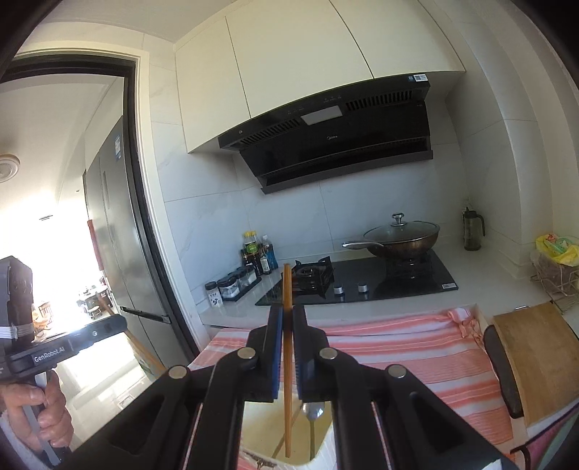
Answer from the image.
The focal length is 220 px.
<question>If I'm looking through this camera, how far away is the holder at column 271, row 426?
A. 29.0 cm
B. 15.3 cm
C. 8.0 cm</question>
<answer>A</answer>
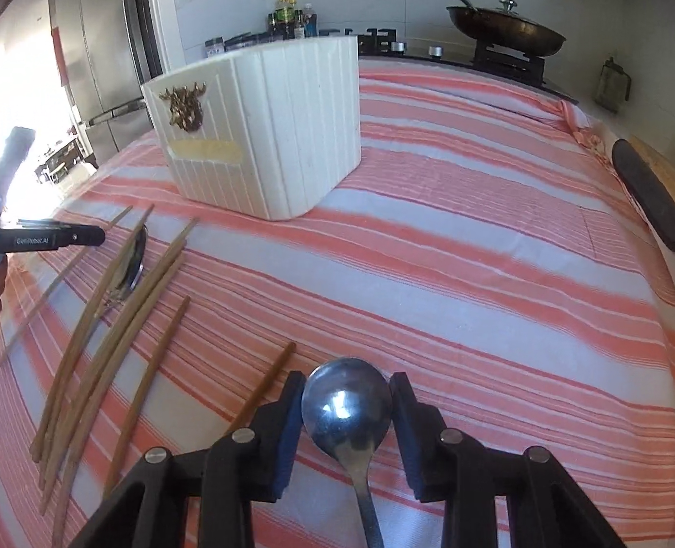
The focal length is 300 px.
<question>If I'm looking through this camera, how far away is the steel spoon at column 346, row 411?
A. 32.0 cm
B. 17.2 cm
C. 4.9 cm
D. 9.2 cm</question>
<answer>D</answer>
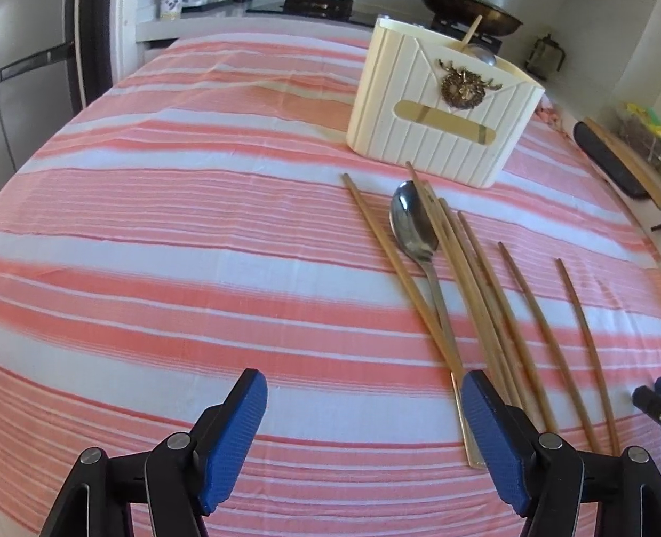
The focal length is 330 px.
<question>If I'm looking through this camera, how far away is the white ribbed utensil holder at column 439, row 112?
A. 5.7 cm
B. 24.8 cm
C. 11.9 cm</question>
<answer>B</answer>
